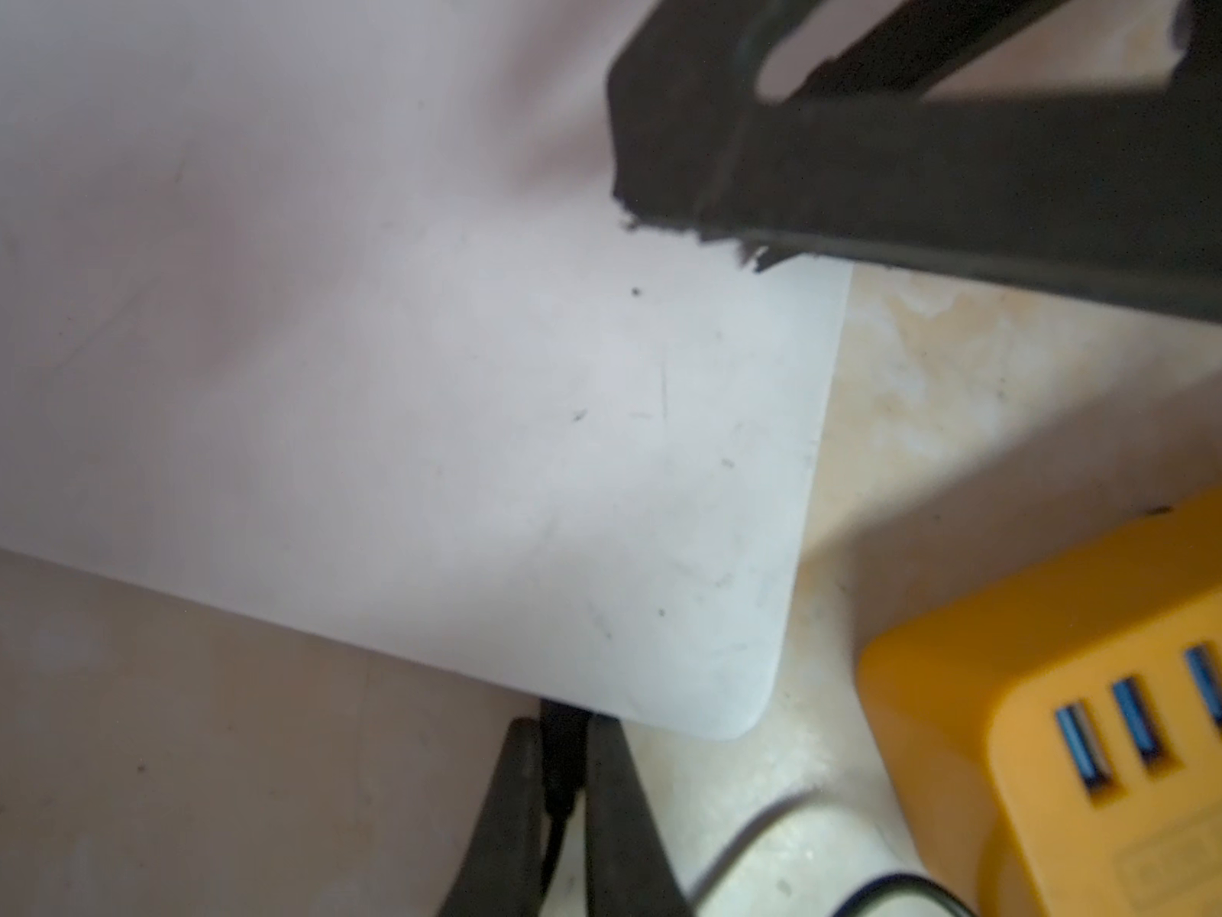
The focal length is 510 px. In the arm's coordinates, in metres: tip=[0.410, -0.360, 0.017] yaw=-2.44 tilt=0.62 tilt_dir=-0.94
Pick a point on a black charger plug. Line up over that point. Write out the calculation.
Black charger plug: pixel (562, 753)
Where the gripper would land: (559, 743)
Offset right in the image ≈ 0.000 m
Offset up in the image ≈ -0.001 m
Image right, in the arm's axes = (cos(yaw), sin(yaw)) = (cos(-2.44), sin(-2.44)) = (-0.764, -0.645)
Image up, in the arm's axes = (-sin(yaw), cos(yaw)) = (0.645, -0.764)
Move = offset right × image right + offset up × image up = 0.000 × (-0.764, -0.645) + (-0.001) × (0.645, -0.764) = (-0.001, 0.001) m
New position = tip + move = (0.410, -0.360) + (-0.001, 0.001) = (0.409, -0.359) m
Distance to move = √((-0.001)² + 0.001²) = 0.001 m
Lined up to begin with (within 0.02 m)? 0.001 < 0.02, so yes
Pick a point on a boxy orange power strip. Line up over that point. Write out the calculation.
Boxy orange power strip: pixel (1089, 714)
Where the gripper would land: (559, 743)
Offset right in the image ≈ 0.076 m
Offset up in the image ≈ 0.011 m
Image right, in the arm's axes = (cos(yaw), sin(yaw)) = (cos(-2.44), sin(-2.44)) = (-0.764, -0.645)
Image up, in the arm's axes = (-sin(yaw), cos(yaw)) = (0.645, -0.764)
Move = offset right × image right + offset up × image up = 0.076 × (-0.764, -0.645) + 0.011 × (0.645, -0.764) = (-0.051, -0.057) m
New position = tip + move = (0.410, -0.360) + (-0.051, -0.057) = (0.359, -0.417) m
Distance to move = √((-0.051)² + (-0.057)²) = 0.076 m
Lined up to begin with (within 0.02 m)? 0.076 ≥ 0.02, so no
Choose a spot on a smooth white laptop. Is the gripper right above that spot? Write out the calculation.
Smooth white laptop: pixel (373, 396)
Where the gripper would land: (559, 743)
Offset right in the image ≈ -0.033 m
Offset up in the image ≈ 0.058 m
Image right, in the arm's axes = (cos(yaw), sin(yaw)) = (cos(-2.44), sin(-2.44)) = (-0.764, -0.645)
Image up, in the arm's axes = (-sin(yaw), cos(yaw)) = (0.645, -0.764)
Move = offset right × image right + offset up × image up = -0.033 × (-0.764, -0.645) + 0.058 × (0.645, -0.764) = (0.063, -0.023) m
New position = tip + move = (0.410, -0.360) + (0.063, -0.023) = (0.473, -0.383) m
Distance to move = √(0.063² + (-0.023)²) = 0.067 m
Lined up (within 0.02 m)? 0.067 ≥ 0.02, so no
